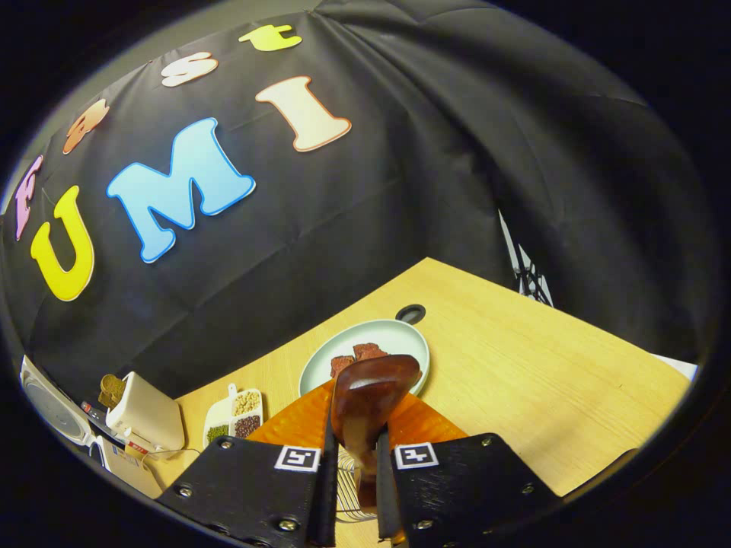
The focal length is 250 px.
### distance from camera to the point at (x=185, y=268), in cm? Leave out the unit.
48.2

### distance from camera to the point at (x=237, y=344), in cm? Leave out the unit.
56.3

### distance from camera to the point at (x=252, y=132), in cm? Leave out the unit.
47.6

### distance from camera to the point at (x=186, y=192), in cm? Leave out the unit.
44.9

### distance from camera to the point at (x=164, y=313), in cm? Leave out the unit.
47.0

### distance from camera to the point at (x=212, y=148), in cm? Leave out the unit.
44.6

